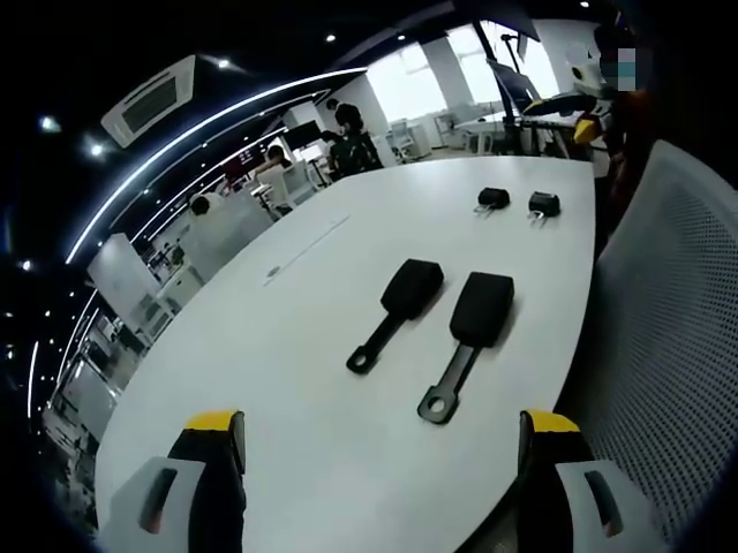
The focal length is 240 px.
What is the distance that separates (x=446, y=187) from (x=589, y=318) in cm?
46.7

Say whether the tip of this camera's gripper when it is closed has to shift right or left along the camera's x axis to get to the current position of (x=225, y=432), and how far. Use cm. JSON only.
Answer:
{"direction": "left", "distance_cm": 6.3}

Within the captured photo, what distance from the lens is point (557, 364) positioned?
167mm

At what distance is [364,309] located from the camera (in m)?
0.329

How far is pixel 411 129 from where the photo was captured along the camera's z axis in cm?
393.9

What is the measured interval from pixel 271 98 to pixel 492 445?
20.974 feet

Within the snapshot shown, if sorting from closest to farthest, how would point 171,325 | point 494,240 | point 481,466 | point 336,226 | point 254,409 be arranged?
point 481,466 → point 254,409 → point 494,240 → point 336,226 → point 171,325

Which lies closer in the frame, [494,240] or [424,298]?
[424,298]

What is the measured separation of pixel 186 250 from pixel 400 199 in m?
1.065

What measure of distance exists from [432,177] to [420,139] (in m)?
4.376

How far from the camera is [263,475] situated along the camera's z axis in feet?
0.623

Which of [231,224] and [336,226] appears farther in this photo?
[231,224]

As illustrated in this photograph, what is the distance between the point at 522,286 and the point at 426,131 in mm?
5116

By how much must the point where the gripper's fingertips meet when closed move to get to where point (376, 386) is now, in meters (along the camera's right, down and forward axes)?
(-0.007, 0.035, 0.118)

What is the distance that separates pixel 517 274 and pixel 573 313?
0.089 m

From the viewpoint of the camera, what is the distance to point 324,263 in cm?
48.6

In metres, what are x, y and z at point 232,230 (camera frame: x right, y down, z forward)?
(-0.740, -0.315, 1.033)

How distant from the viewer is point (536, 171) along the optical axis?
45.0 cm

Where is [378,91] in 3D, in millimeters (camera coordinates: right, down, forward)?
(-29, -4494, 4038)

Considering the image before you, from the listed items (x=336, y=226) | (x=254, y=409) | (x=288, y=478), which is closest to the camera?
(x=288, y=478)

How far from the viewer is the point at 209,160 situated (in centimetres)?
423.0

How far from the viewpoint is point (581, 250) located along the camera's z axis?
0.777 ft

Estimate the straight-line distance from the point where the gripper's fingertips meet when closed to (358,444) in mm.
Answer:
113

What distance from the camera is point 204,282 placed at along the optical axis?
3.234 ft

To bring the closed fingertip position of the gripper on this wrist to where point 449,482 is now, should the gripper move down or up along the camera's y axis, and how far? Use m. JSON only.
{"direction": "down", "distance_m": 0.085}

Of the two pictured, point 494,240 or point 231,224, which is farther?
point 231,224

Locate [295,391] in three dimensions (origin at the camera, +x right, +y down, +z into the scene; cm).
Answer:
(-10.2, 11.8, 26.8)
